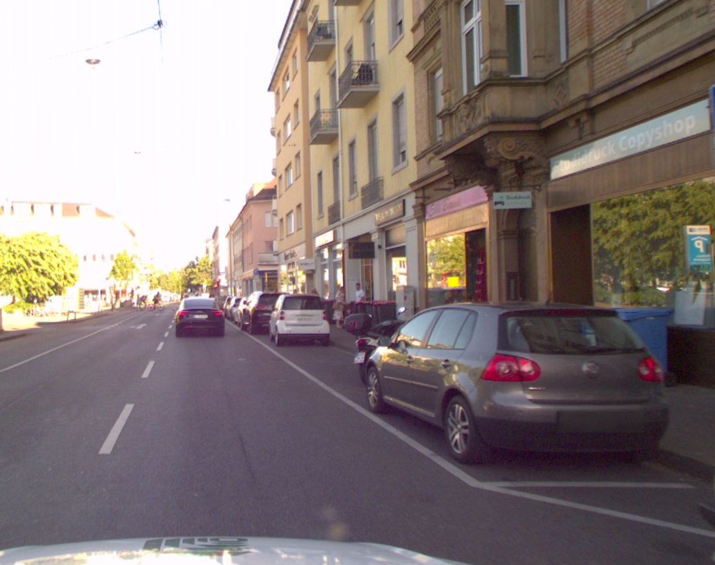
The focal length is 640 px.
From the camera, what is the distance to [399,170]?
21.6 m

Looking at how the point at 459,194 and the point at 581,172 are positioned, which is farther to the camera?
the point at 459,194

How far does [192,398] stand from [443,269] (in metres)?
11.7

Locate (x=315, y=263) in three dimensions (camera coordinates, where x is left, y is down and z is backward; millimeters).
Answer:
(2494, -1009, -35246)

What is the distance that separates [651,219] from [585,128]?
9.02 feet

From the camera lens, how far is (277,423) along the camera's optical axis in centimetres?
749

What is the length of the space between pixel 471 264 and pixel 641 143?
9429 millimetres

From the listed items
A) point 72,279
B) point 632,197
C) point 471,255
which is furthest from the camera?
point 72,279

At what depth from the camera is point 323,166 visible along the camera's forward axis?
3288cm

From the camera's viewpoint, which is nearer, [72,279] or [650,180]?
[650,180]

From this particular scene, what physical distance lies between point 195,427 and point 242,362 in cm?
735

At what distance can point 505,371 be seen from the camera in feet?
19.5

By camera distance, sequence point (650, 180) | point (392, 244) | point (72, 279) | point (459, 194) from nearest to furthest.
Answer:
point (650, 180) → point (459, 194) → point (392, 244) → point (72, 279)

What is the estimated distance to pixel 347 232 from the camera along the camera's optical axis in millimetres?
28315

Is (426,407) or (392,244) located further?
(392,244)

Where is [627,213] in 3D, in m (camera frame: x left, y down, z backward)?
(-4.81, -1.26, -13.87)

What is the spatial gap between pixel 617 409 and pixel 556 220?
25.5 ft

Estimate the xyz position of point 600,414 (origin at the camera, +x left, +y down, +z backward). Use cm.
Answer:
(-188, 108, -596)

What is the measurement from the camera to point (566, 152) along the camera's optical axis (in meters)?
12.9

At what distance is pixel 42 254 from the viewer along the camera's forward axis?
46.4 metres

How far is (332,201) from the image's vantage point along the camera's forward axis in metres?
31.0

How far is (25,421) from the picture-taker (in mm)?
7045

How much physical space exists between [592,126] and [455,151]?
132 inches
